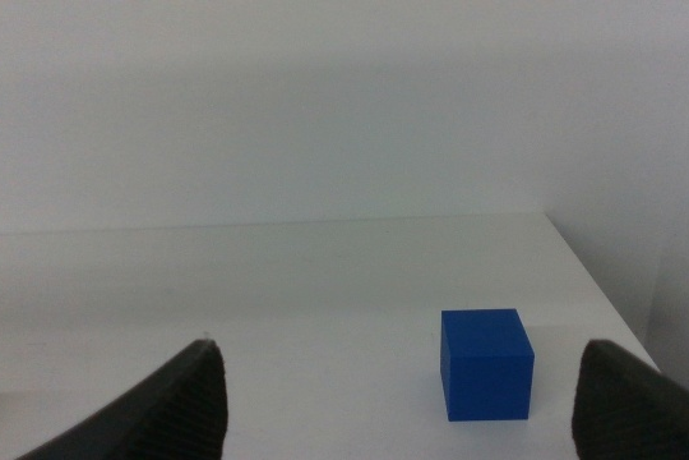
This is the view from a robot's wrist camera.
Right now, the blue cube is 23.3 centimeters from the gripper tips.
